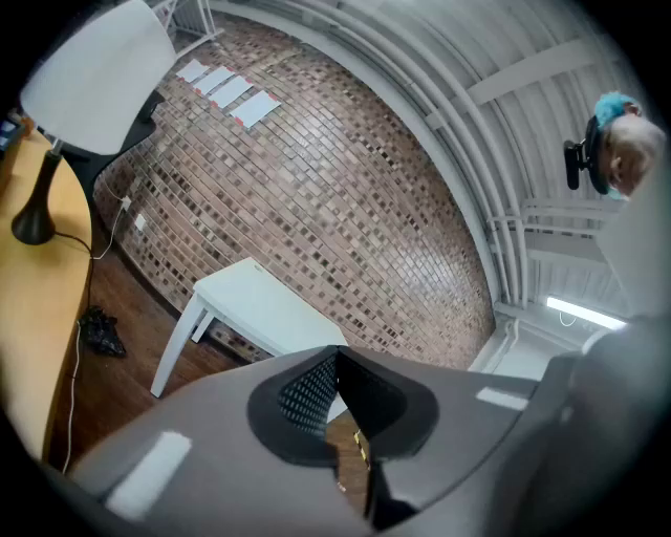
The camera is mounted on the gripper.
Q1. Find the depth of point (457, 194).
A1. 1224 mm

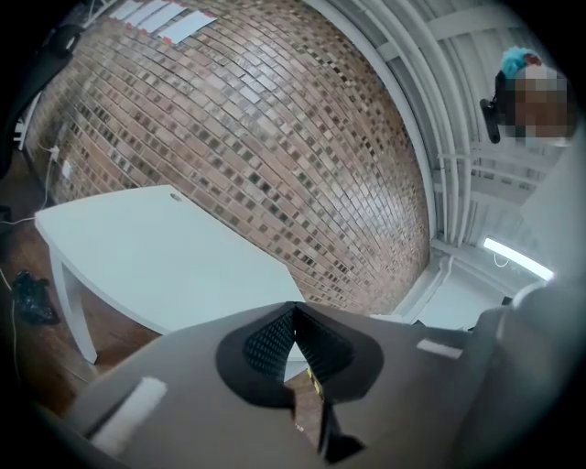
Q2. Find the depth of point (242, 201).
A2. 659 mm

